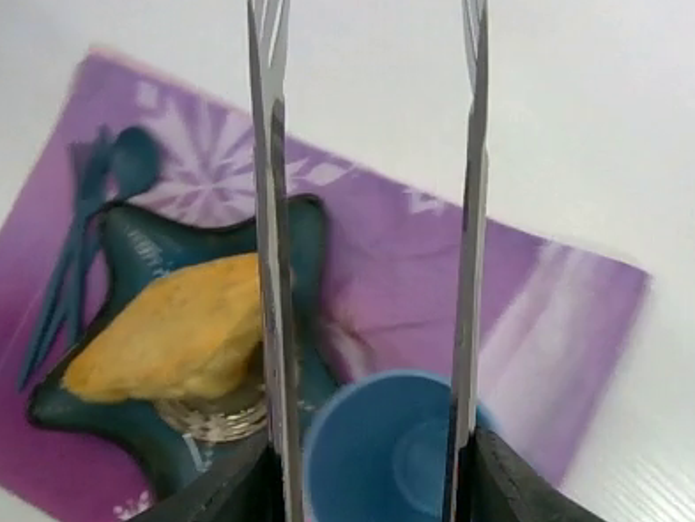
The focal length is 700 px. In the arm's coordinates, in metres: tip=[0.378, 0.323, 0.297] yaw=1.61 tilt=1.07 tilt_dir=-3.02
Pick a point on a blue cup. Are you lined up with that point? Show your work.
Blue cup: at (374, 453)
Spot straight below the gripper: (464, 470)
Gap right in the picture ≈ -0.044 m
Gap up in the picture ≈ 0.009 m
Picture right, in the arm's axes = (cos(yaw), sin(yaw)) = (cos(1.61), sin(1.61)) = (-0.039, 0.999)
Picture up, in the arm's axes = (-sin(yaw), cos(yaw)) = (-0.999, -0.039)
Move = gap right × picture right + gap up × picture up = -0.044 × (-0.039, 0.999) + 0.009 × (-0.999, -0.039) = (-0.007, -0.044) m
New position = tip + move = (0.378, 0.323) + (-0.007, -0.044) = (0.371, 0.279) m
Length of the move = √((-0.007)² + (-0.044)²) = 0.045 m
Lined up (within 0.02 m)? 0.045 ≥ 0.02, so no
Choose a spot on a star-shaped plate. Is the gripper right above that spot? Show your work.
Star-shaped plate: at (145, 246)
Spot straight below the gripper: (464, 470)
Gap right in the picture ≈ -0.187 m
Gap up in the picture ≈ 0.136 m
Picture right, in the arm's axes = (cos(yaw), sin(yaw)) = (cos(1.61), sin(1.61)) = (-0.039, 0.999)
Picture up, in the arm's axes = (-sin(yaw), cos(yaw)) = (-0.999, -0.039)
Move = gap right × picture right + gap up × picture up = -0.187 × (-0.039, 0.999) + 0.136 × (-0.999, -0.039) = (-0.129, -0.192) m
New position = tip + move = (0.378, 0.323) + (-0.129, -0.192) = (0.249, 0.131) m
Length of the move = √((-0.129)² + (-0.192)²) = 0.231 m
Lined up (within 0.02 m)? 0.231 ≥ 0.02, so no
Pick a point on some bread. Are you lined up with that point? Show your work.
Bread: at (181, 340)
Spot straight below the gripper: (464, 470)
Gap right in the picture ≈ -0.145 m
Gap up in the picture ≈ 0.071 m
Picture right, in the arm's axes = (cos(yaw), sin(yaw)) = (cos(1.61), sin(1.61)) = (-0.039, 0.999)
Picture up, in the arm's axes = (-sin(yaw), cos(yaw)) = (-0.999, -0.039)
Move = gap right × picture right + gap up × picture up = -0.145 × (-0.039, 0.999) + 0.071 × (-0.999, -0.039) = (-0.065, -0.148) m
New position = tip + move = (0.378, 0.323) + (-0.065, -0.148) = (0.313, 0.175) m
Length of the move = √((-0.065)² + (-0.148)²) = 0.162 m
Lined up (within 0.02 m)? 0.162 ≥ 0.02, so no
